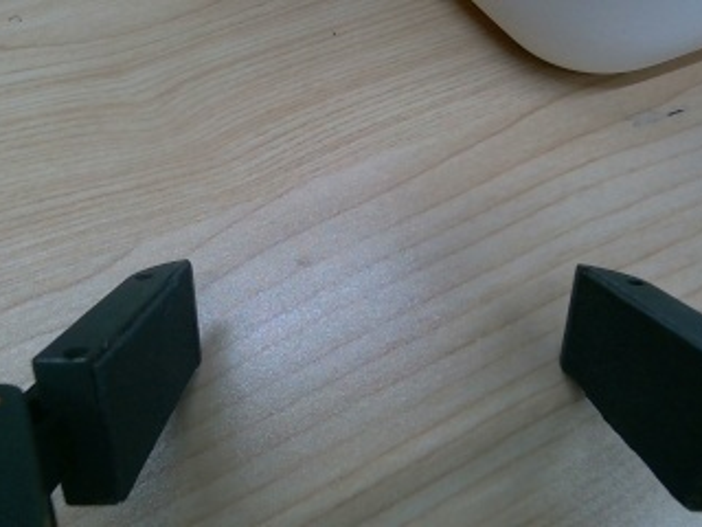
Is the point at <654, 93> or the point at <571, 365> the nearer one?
the point at <571, 365>
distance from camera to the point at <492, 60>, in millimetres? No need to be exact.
150 mm
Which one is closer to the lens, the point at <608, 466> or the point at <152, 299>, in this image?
the point at <152, 299>
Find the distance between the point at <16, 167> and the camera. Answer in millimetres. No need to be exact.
124 mm
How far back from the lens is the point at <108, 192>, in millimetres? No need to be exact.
121 mm
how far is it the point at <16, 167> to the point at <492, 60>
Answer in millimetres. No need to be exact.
141 mm
